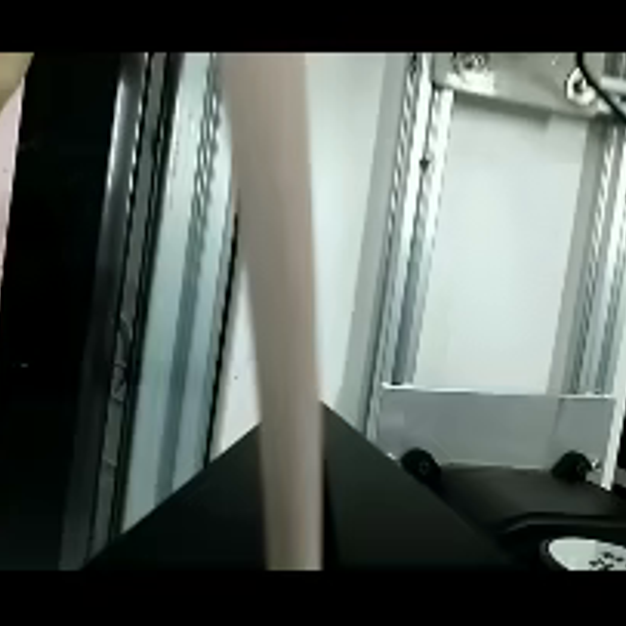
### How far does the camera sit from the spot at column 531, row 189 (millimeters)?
404 millimeters

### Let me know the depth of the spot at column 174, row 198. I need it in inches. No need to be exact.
13 inches

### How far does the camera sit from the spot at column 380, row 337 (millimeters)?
378 millimeters

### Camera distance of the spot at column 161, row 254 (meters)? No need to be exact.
0.34 meters

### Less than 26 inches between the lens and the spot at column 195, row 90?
yes

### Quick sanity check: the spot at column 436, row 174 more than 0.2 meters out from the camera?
yes

